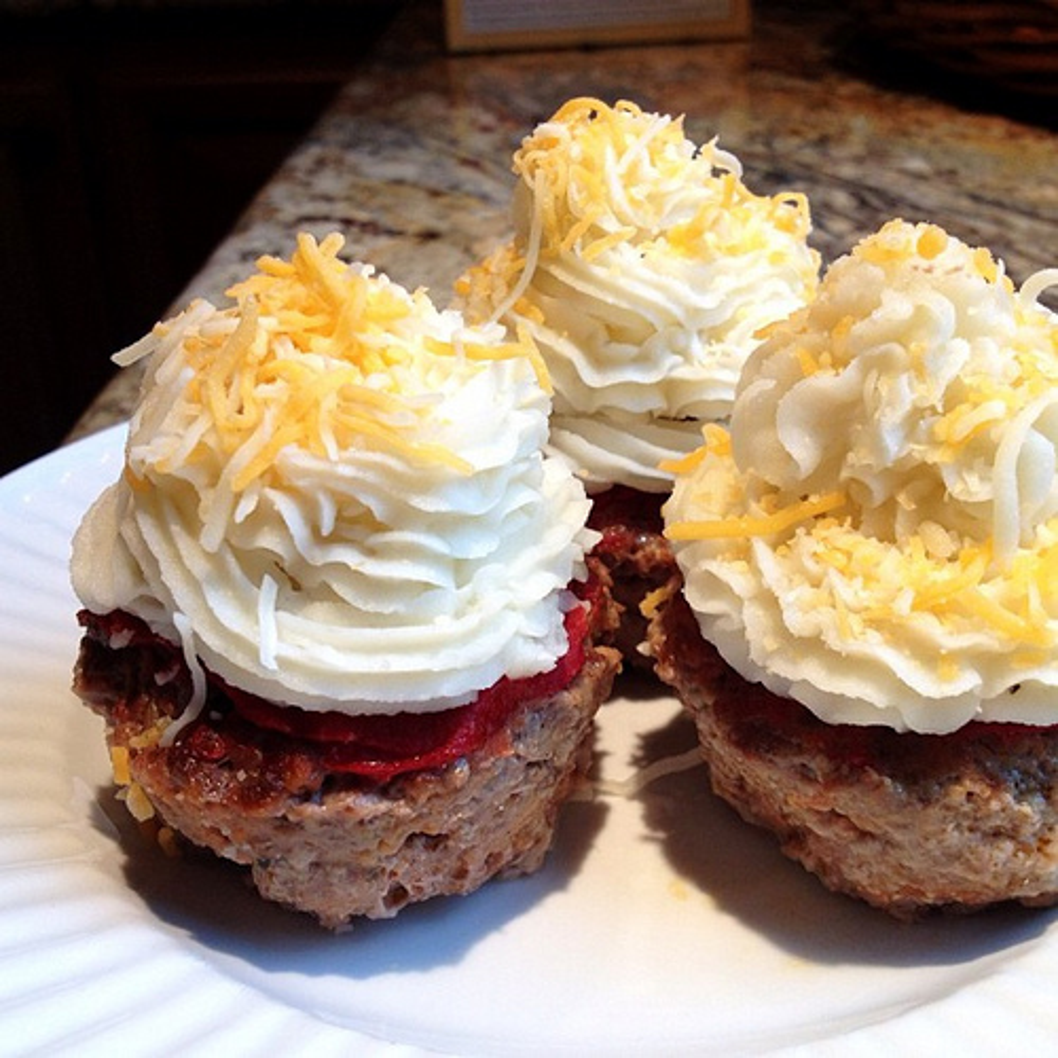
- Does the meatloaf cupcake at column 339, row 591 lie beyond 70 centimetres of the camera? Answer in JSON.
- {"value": false}
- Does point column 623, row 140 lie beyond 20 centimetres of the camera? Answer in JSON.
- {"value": true}
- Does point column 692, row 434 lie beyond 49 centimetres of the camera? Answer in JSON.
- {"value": false}
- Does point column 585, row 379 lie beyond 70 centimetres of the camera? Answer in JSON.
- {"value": false}
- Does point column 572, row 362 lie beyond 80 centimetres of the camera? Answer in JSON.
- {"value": false}
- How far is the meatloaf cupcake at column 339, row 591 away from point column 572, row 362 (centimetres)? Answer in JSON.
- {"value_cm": 7.4}
